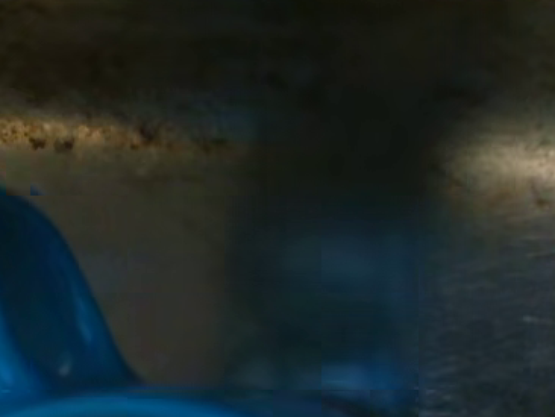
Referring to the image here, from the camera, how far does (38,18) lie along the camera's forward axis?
0.580 ft

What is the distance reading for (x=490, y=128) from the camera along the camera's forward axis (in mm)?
173

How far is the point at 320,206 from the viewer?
0.585 feet

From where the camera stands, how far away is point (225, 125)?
0.178 meters

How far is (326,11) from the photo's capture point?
171 mm

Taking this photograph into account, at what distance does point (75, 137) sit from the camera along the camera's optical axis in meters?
0.182

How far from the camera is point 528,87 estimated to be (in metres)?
0.171

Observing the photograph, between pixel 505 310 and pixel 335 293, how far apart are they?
32mm

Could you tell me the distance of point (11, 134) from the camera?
0.183 metres

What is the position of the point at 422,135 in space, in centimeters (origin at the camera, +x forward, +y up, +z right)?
(17.4, 1.4, 2.8)

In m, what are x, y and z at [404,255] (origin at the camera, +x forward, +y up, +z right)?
(0.178, -0.009, 0.024)

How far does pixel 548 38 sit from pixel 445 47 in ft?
0.060

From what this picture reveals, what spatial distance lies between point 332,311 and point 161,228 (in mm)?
38

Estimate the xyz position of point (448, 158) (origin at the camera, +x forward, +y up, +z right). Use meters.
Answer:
(0.174, 0.010, 0.032)

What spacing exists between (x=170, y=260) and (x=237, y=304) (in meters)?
0.016

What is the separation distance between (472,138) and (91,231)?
78mm

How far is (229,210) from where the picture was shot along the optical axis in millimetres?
181

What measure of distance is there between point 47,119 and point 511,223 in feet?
0.306
